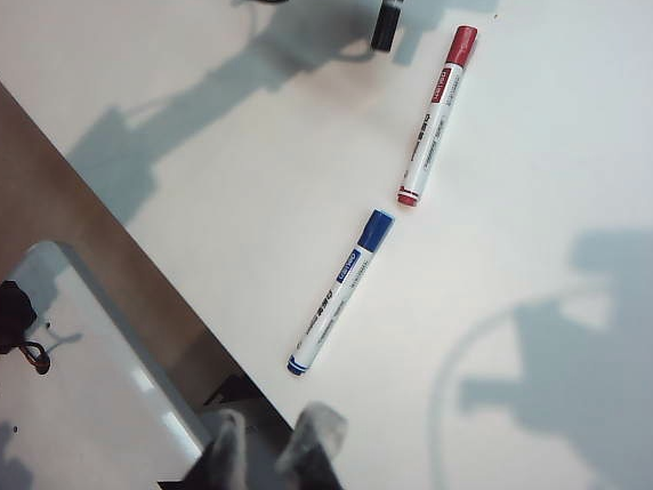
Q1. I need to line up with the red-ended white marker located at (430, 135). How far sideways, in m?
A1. 0.088 metres to the right

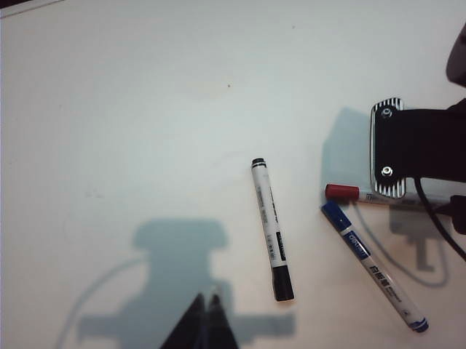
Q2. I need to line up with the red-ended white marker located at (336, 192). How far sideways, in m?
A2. 0.106 metres to the right

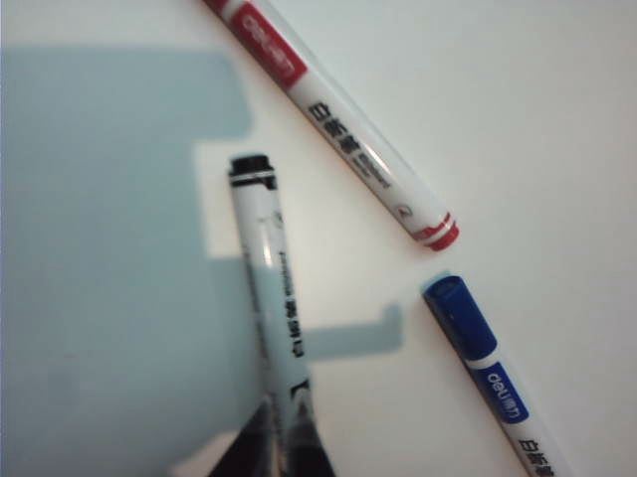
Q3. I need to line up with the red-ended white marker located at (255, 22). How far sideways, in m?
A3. 0.014 metres to the left

